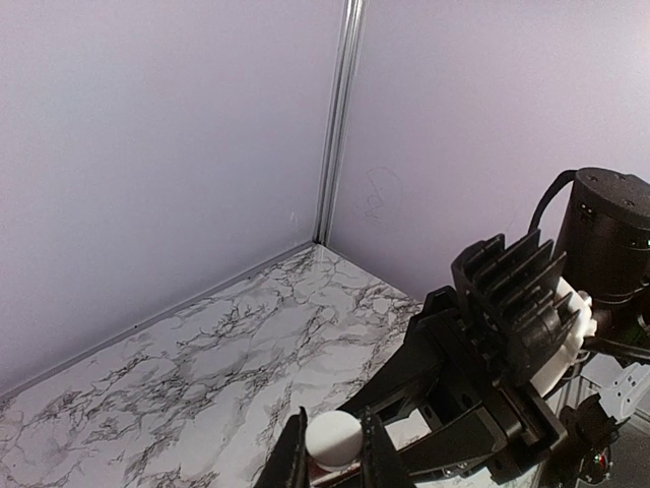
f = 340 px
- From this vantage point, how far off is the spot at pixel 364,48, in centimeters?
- Roughly 68.9 centimeters
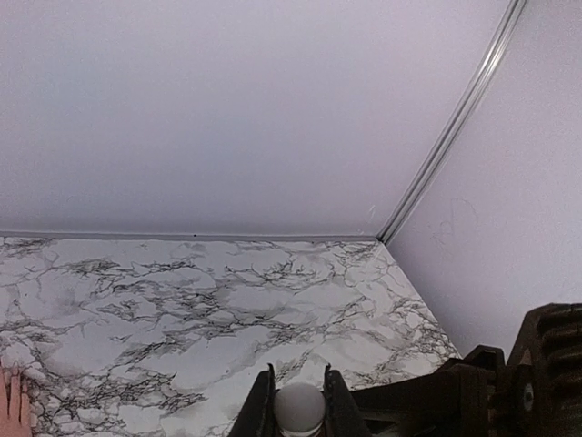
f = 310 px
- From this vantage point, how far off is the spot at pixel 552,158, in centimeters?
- Roughly 48.0 centimeters
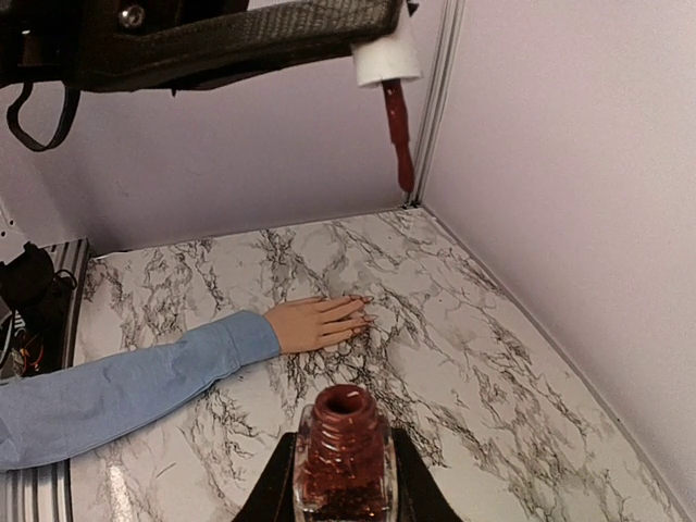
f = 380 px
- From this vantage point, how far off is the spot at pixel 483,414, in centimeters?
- Roughly 43.4 centimeters
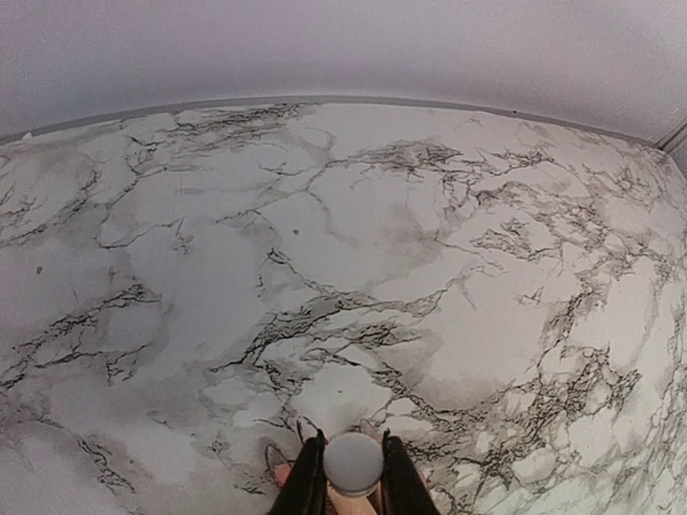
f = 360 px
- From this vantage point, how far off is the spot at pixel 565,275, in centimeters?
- Roughly 28.3 centimeters
